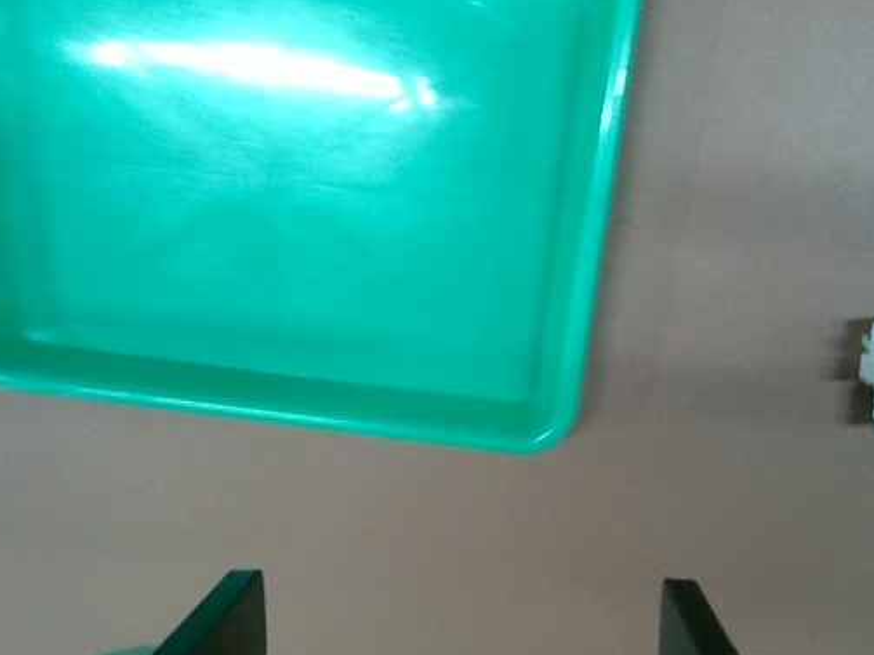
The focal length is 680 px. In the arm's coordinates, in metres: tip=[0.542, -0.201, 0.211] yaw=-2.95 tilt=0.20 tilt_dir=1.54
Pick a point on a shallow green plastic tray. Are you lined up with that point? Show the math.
Shallow green plastic tray: at (270, 179)
Spot straight below the gripper: (503, 367)
Error right in the picture ≈ -0.117 m
Error up in the picture ≈ 0.102 m
Picture right, in the arm's axes = (cos(yaw), sin(yaw)) = (cos(-2.95), sin(-2.95)) = (-0.982, -0.190)
Picture up, in the arm's axes = (-sin(yaw), cos(yaw)) = (0.190, -0.982)
Move = error right × picture right + error up × picture up = -0.117 × (-0.982, -0.190) + 0.102 × (0.190, -0.982) = (0.134, -0.078) m
New position = tip + move = (0.542, -0.201) + (0.134, -0.078) = (0.676, -0.279) m
Distance to move = √(0.134² + (-0.078)²) = 0.155 m
Lined up (within 0.02 m)? 0.155 ≥ 0.02, so no
